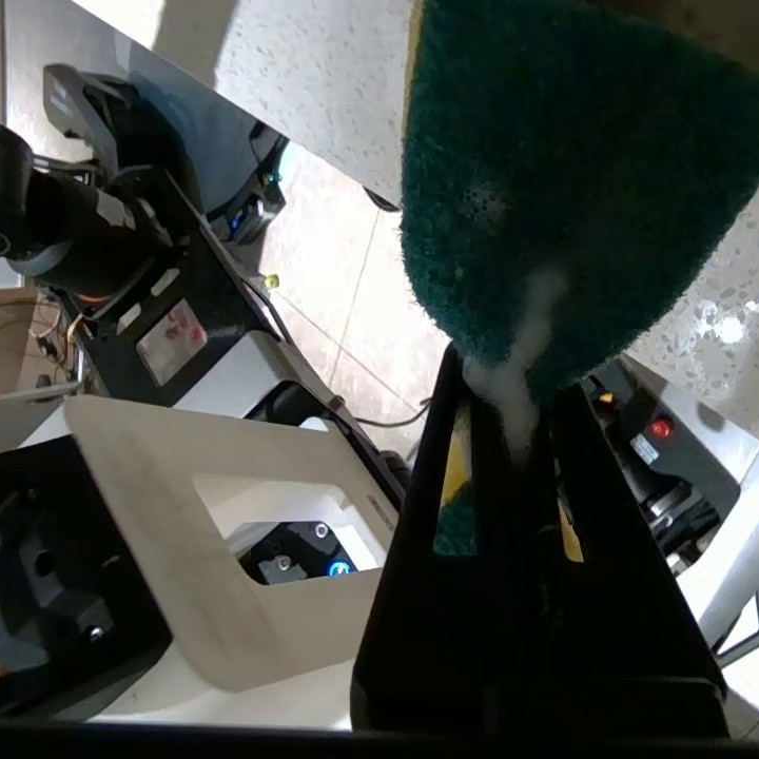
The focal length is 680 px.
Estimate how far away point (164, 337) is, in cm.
56.7
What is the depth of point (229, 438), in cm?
35.9
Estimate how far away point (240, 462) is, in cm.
35.2
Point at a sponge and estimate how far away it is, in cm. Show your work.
Location: (598, 138)
Edge pixels: (409, 94), (686, 286)
Span in pixels = √((686 - 409)² + (286 - 94)²) = 337 px
True span ≈ 4.6 cm
Distance = focal length × true span / span in pixels = 680 × 4.6 / 337 = 9.3 cm
